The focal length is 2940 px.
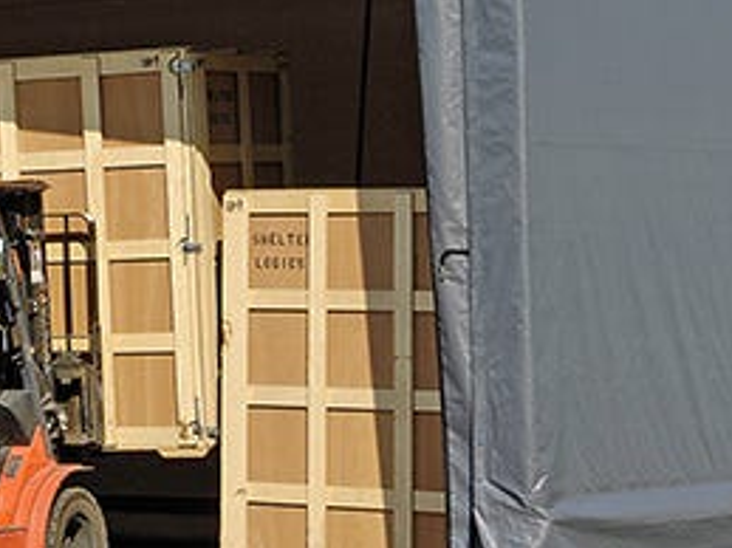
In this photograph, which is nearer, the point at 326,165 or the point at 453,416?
the point at 453,416

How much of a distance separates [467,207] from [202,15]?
205 inches

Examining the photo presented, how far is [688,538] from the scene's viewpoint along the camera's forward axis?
13.7m

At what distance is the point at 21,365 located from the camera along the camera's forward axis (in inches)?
567

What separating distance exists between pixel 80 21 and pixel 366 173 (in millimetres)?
2233

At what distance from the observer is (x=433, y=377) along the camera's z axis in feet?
45.3

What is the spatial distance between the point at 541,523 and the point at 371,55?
4.97 m

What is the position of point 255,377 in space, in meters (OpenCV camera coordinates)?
(-0.53, 0.50, 14.23)

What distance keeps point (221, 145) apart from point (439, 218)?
282 centimetres

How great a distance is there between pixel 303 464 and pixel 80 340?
70.9 inches

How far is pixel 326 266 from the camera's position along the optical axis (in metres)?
14.0

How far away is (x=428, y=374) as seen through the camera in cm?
1384

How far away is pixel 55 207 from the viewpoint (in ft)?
51.0

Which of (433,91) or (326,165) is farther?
(326,165)

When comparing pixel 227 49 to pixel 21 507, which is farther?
pixel 227 49

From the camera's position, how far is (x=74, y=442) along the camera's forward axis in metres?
14.9

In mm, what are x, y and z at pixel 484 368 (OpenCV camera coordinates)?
(514, 411, 12890)

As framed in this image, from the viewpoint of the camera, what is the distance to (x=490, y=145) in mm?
12891

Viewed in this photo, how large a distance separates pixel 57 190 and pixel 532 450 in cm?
376

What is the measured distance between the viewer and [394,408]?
1389 centimetres

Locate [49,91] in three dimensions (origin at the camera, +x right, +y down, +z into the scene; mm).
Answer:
(-1673, -966, 15516)
